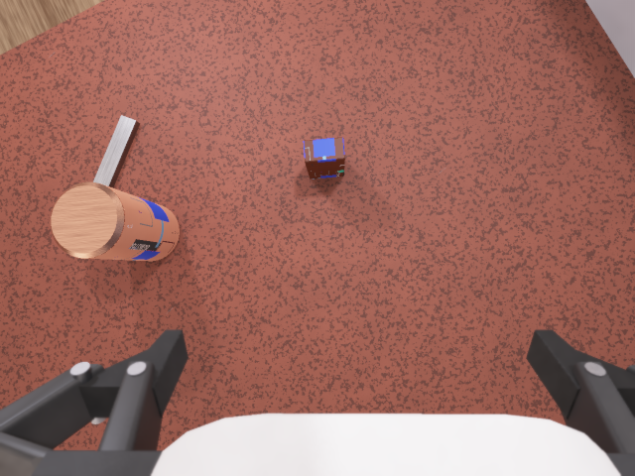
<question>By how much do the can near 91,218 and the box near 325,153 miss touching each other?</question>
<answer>around 0.160 m</answer>
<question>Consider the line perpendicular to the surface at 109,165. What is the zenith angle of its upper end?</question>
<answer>around 0°</answer>
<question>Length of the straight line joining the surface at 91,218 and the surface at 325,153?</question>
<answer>around 0.215 m</answer>
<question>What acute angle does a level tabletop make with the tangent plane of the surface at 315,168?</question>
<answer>around 90°</answer>
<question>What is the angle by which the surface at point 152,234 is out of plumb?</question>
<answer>around 0°</answer>
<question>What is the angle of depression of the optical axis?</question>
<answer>around 84°</answer>
